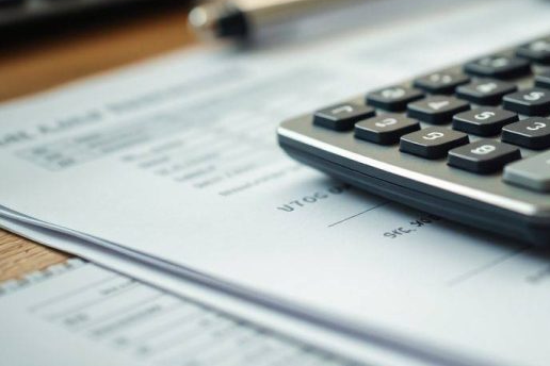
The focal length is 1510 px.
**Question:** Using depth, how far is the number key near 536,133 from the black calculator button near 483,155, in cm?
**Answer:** Somewhere around 1.4 cm.

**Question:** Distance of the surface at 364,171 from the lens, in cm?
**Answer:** 29.9 cm, roughly.

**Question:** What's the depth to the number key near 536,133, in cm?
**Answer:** Roughly 29.1 cm from the viewpoint.

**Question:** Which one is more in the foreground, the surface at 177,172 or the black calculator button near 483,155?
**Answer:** The black calculator button near 483,155, I think.

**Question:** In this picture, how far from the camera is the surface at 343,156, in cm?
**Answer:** About 30.3 cm.

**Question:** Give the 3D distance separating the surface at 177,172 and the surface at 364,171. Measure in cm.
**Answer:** Best guess: 5.3 cm.

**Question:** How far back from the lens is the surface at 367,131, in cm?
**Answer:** Maybe 30.5 cm.

